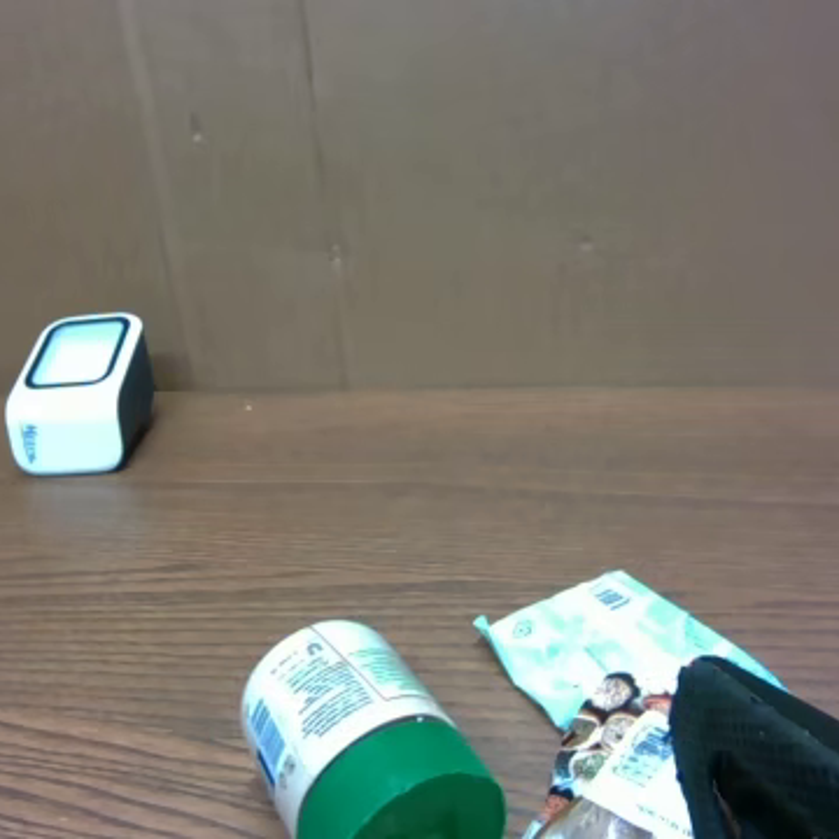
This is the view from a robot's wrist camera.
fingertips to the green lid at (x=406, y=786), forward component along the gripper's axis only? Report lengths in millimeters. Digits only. 83
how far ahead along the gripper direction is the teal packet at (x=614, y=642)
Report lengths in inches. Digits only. 7.1
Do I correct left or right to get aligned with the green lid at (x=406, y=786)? right
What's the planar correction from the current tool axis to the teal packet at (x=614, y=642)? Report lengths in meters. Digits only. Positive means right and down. 0.125, 0.148
